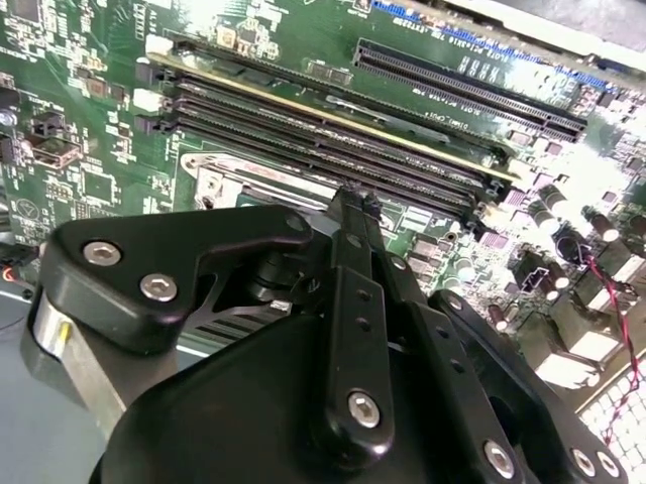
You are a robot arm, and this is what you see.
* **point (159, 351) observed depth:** 2.9 inches
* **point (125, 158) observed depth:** 7.4 inches
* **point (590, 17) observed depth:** 3.1 inches
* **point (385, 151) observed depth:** 6.7 inches
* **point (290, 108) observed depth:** 6.4 inches
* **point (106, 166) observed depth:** 7.6 inches
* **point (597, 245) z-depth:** 7.1 inches
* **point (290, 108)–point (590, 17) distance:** 4.2 inches
